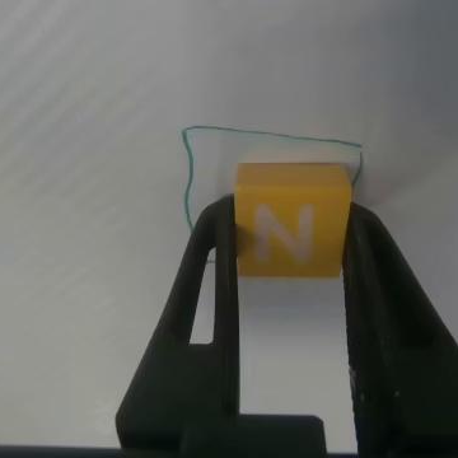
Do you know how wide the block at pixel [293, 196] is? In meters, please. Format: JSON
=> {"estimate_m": 0.029}
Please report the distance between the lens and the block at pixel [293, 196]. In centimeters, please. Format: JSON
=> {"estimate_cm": 10.6}
